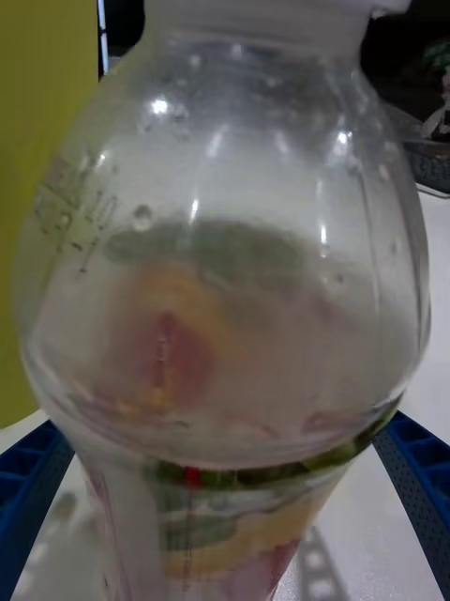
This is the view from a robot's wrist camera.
how far behind point [70, 78], depth-wise, is point [345, 526]? Answer in a sentence.
Taking point [70, 78] as the reference, point [345, 526] is farther away by 0.031 m.

Based on this photo, what's the distance between the spot near [42, 103] and point [57, 586]? Answer in a sentence.
The actual distance between the spot near [42, 103] and point [57, 586] is close to 0.185 m.

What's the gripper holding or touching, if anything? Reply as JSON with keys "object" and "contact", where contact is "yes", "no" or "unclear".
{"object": "clear plastic bottle", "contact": "unclear"}

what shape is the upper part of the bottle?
It's rounded and bulbous, narrowing to a neck at the top and tapering in below the bulge.

How much further from the lens than the spot near [42, 103] is point [67, 503]? Answer in a sentence.
The depth of point [67, 503] minus the depth of the spot near [42, 103] comes out to 0.038 m.

How far is point [34, 137] from where the picture was taken? Tell me briefly.
Point [34, 137] has a depth from the camera of 0.134 m.

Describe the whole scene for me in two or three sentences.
A clear plastic bottle with a pale cap fills most of the view, with droplets on the inside and a colourful label lower down. Blue and dark gripper fingers sit on either side of it, above a white surface. There's a plain yellow-green area on the left and a dark, cluttered background at the top right.

